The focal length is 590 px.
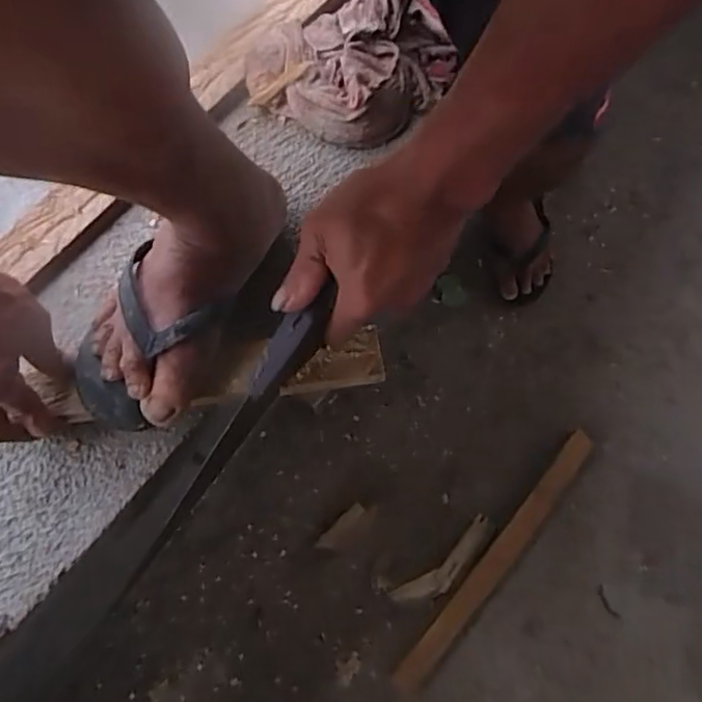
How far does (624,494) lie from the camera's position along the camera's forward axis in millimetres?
904

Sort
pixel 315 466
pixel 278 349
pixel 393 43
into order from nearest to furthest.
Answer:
pixel 278 349 → pixel 393 43 → pixel 315 466

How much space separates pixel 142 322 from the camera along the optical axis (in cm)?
42.8

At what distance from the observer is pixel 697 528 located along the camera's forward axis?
0.878 m

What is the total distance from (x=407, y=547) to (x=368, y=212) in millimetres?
661

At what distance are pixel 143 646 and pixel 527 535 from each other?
1.900 ft

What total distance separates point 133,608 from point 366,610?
33.8cm

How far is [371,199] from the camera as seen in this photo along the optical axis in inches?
12.95

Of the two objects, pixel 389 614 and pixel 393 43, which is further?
pixel 389 614

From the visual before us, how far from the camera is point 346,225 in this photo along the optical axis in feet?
1.088

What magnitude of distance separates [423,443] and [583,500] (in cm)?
25.4

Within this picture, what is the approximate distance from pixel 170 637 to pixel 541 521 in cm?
56.8

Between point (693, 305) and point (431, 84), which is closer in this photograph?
point (431, 84)

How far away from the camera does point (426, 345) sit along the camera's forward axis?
3.312ft

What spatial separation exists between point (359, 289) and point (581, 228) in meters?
0.879

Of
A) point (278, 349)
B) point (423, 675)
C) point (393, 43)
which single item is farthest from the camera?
point (423, 675)

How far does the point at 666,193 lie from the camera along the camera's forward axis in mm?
1128

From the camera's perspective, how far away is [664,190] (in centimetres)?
113.3

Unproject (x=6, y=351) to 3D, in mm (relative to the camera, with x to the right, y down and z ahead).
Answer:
(-227, 0, 392)

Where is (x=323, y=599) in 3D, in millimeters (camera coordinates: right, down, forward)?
(-40, 361, 860)

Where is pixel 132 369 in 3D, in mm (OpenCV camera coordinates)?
(-155, 13, 421)

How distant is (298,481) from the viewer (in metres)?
0.922

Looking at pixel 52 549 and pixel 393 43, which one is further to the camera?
pixel 393 43
